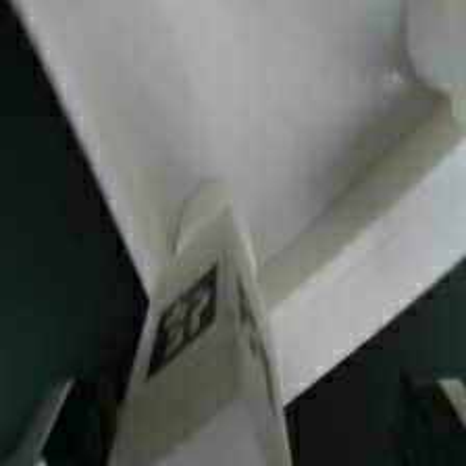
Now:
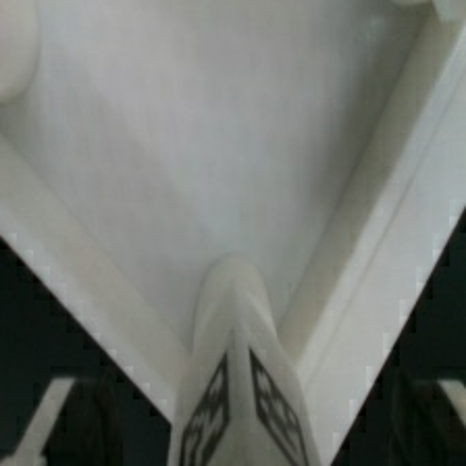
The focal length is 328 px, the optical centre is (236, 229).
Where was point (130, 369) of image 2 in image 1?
[120, 216]
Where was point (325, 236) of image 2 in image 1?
[312, 227]
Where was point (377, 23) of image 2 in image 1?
[399, 79]
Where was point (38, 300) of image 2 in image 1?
[37, 90]
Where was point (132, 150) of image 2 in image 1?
[162, 18]
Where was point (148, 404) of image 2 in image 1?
[120, 264]
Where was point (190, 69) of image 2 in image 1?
out of view
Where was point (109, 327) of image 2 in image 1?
[110, 164]
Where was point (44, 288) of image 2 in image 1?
[46, 83]
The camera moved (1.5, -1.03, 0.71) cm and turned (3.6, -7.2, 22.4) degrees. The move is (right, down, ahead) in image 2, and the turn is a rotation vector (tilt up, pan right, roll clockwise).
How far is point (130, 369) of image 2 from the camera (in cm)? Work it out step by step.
Match in image 1: (120, 216)
Lens distortion: small, but non-square pixels can throw off triangulation
Estimated depth ≈ 12.4 cm
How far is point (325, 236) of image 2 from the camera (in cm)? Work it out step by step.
Match in image 1: (312, 227)
Lens distortion: small
Corrected for the turn = (312, 227) rotated by (-3.6, 7.2, -22.4) degrees = (353, 209)
Disparity in x = 353 - 325 = 28 px
Pixels from centre = 353 - 236 = 117 px
Depth = (focal length · move right - pixels from centre · move ahead) / disparity = (328 · 1.5 - 117 · 0.71) / 28 = (492 - 83.07) / 28 = 408.93 / 28 = 14.6 cm
